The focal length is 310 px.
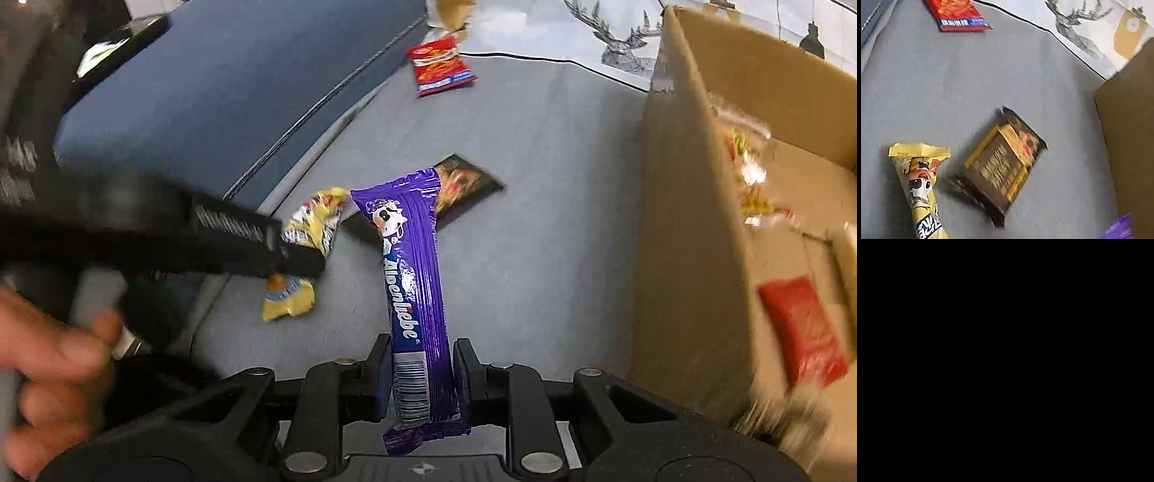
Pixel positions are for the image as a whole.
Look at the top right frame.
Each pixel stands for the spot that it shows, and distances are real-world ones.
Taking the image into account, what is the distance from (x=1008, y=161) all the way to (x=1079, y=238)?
99 millimetres

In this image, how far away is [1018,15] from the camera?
450 mm

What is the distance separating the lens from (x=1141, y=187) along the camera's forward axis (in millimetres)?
304

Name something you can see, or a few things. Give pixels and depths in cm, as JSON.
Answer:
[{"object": "dark brown snack packet", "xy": [999, 164], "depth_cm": 23.2}, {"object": "yellow candy stick pack", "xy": [928, 217], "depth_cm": 13.9}, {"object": "red snack packet", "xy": [949, 3], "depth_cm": 37.0}]

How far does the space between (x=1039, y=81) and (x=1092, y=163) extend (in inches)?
4.46

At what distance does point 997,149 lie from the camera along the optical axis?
0.240 meters

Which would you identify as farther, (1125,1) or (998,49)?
(1125,1)

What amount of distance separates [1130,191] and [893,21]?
1.025 feet

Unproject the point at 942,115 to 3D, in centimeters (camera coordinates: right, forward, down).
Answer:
(-5.4, 25.8, -0.3)

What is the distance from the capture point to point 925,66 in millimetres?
287

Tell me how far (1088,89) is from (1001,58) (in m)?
0.147

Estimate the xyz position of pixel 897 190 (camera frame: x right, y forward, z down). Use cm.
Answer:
(-7.3, 19.5, 4.7)

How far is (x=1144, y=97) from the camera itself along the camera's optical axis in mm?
349

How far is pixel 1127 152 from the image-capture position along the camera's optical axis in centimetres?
34.3

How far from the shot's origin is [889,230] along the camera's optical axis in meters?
0.174

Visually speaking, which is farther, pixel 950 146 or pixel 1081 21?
pixel 1081 21

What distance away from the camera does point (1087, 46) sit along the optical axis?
0.528 meters

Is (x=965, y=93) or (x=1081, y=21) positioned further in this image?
(x=1081, y=21)
